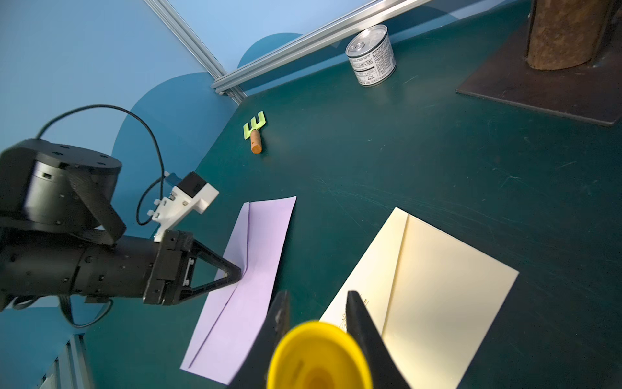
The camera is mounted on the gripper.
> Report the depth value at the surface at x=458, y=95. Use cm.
30.1 centimetres, roughly.
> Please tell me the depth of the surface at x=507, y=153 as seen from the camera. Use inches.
Depth: 8.9 inches.
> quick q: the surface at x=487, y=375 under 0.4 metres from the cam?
Yes
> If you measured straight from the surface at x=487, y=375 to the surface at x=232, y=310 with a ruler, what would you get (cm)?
~27.7 centimetres
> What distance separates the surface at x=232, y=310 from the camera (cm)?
It's roughly 29.9 centimetres from the lens.
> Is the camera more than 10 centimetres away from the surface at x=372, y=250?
Yes
